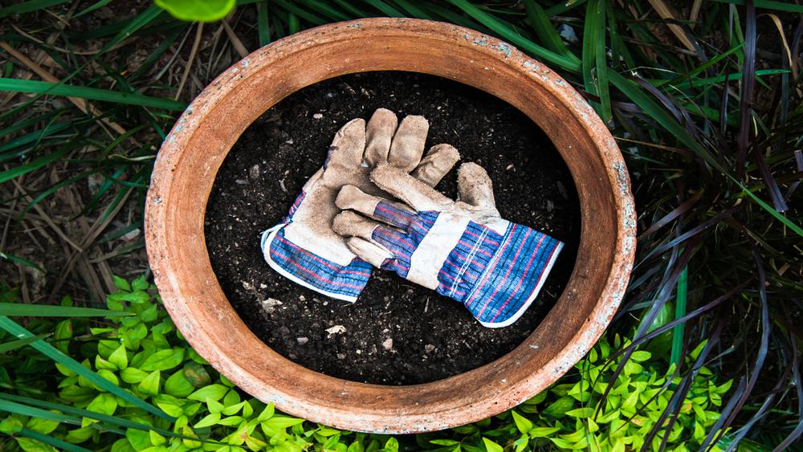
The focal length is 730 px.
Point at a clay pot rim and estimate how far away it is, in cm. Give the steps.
Pixel: (358, 404)
Edge pixels: (149, 247), (631, 255)
Apparent size = sqrt((631 - 149)^2 + (255 - 247)^2) = 482 px
Real size ≈ 45.3 cm
Depth = focal length * real size / apparent size = 730 * 45.3 / 482 = 68.6 cm
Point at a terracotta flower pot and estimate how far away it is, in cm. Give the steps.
Pixel: (386, 54)
Edge pixels: (149, 211), (631, 235)
Apparent size = sqrt((631 - 149)^2 + (235 - 211)^2) = 483 px
Real size ≈ 46.7 cm
Depth = focal length * real size / apparent size = 730 * 46.7 / 483 = 70.6 cm
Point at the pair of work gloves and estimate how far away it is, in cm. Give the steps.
Pixel: (409, 224)
Edge pixels: (300, 195), (551, 265)
Apparent size = sqrt((551 - 300)^2 + (265 - 195)^2) = 261 px
Real size ≈ 26.8 cm
Depth = focal length * real size / apparent size = 730 * 26.8 / 261 = 75.0 cm
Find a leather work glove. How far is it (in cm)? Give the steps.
Pixel: (450, 242)
Edge pixels: (339, 195), (543, 282)
Apparent size = sqrt((543 - 339)^2 + (282 - 195)^2) = 222 px
Real size ≈ 22.7 cm
Depth = focal length * real size / apparent size = 730 * 22.7 / 222 = 74.6 cm
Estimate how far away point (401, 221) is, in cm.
74.8
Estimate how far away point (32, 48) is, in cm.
83.4
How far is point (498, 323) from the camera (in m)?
0.756
